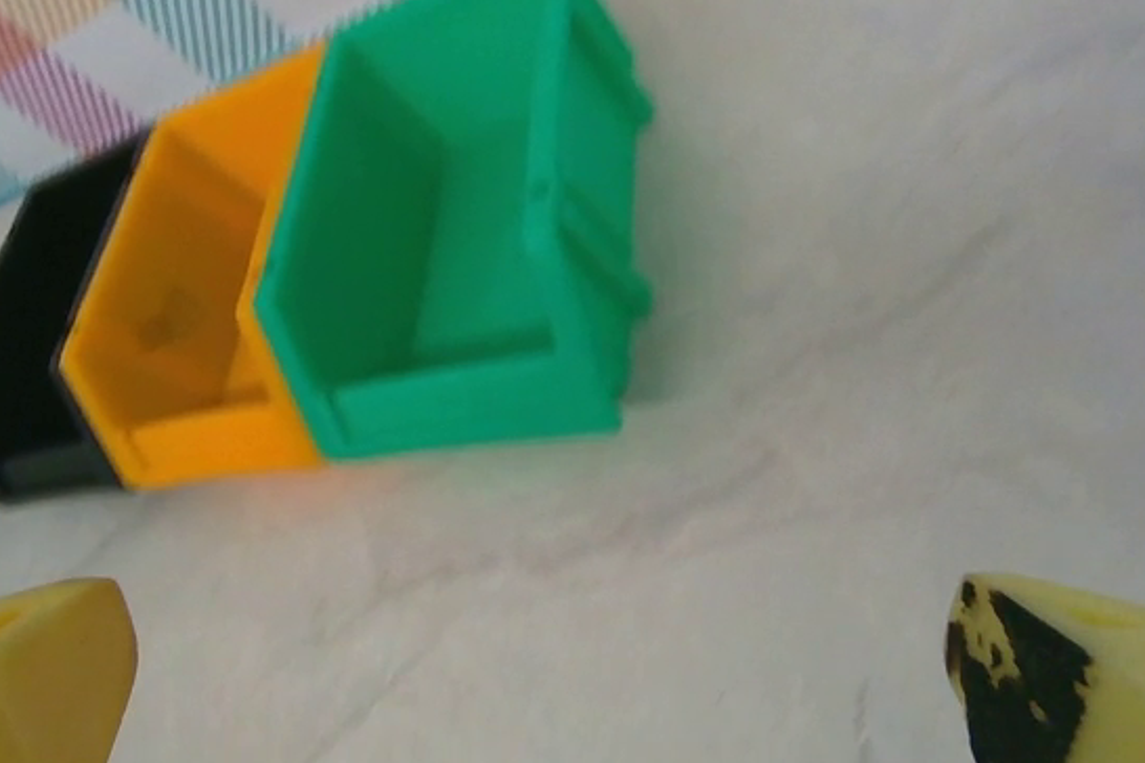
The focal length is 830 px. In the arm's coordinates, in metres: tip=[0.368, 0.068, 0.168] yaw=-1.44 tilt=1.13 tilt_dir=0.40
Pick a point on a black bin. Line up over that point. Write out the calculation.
Black bin: pixel (5, 409)
Where the gripper would land: (854, 750)
Offset right in the picture ≈ -0.388 m
Offset up in the picture ≈ 0.181 m
Picture right, in the arm's axes = (cos(yaw), sin(yaw)) = (cos(-1.44), sin(-1.44)) = (0.130, -0.991)
Picture up, in the arm's axes = (-sin(yaw), cos(yaw)) = (0.991, 0.130)
Move = offset right × picture right + offset up × picture up = -0.388 × (0.130, -0.991) + 0.181 × (0.991, 0.130) = (0.129, 0.408) m
Goal = tip + move = (0.368, 0.068) + (0.129, 0.408) = (0.497, 0.476) m
Distance to move = √(0.129² + 0.408²) = 0.428 m
Lined up before moving (within 0.02 m)? 0.428 ≥ 0.02, so no
